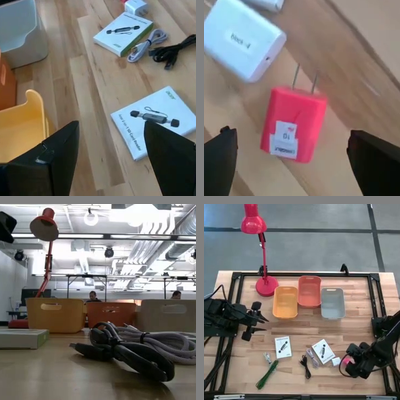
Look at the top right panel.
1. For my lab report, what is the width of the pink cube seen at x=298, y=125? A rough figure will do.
32 millimetres
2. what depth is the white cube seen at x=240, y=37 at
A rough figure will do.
129 millimetres
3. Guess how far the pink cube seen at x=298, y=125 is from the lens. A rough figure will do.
123 millimetres
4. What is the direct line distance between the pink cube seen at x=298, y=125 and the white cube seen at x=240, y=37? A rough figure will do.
61 millimetres
